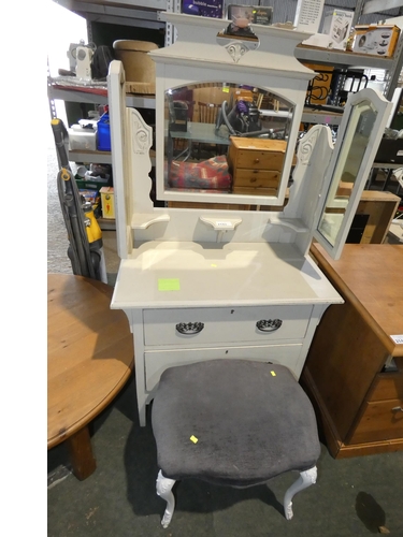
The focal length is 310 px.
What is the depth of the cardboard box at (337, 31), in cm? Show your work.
Opposite edges: (338, 9), (338, 49)
Real size ≈ 25.1 cm
Size in the image = 49 - 9 = 40 px
Distance from the camera = focal length × real size / size in the image = 310 × 25.1 / 40 = 194.5 cm
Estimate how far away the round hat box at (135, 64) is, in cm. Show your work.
Opposite edges: (112, 47), (158, 47)
Real size ≈ 24.5 cm
Size in the image = 158 - 112 = 46 px
Distance from the camera = focal length × real size / size in the image = 310 × 24.5 / 46 = 165.1 cm
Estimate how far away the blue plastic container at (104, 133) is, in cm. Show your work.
Opposite edges: (105, 112), (105, 151)
Real size ≈ 24.8 cm
Size in the image = 151 - 112 = 39 px
Distance from the camera = focal length × real size / size in the image = 310 × 24.8 / 39 = 197.1 cm
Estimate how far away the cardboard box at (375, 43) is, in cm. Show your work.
Opposite edges: (352, 41), (397, 41)
Real size ≈ 29.3 cm
Size in the image = 397 - 352 = 45 px
Distance from the camera = focal length × real size / size in the image = 310 × 29.3 / 45 = 201.8 cm
